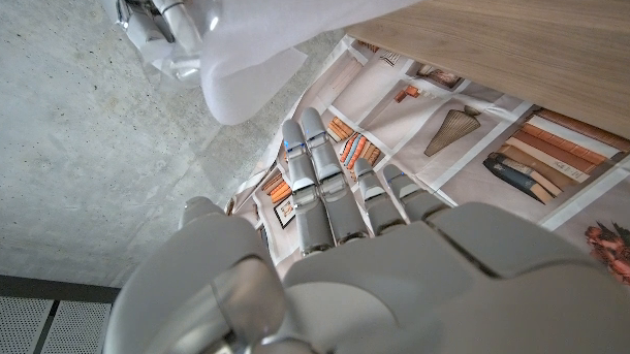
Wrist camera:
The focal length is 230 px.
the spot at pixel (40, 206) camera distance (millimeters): 802
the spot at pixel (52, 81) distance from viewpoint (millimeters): 657
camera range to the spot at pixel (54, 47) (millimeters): 627
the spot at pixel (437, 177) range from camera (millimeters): 521
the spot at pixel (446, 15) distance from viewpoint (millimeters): 466
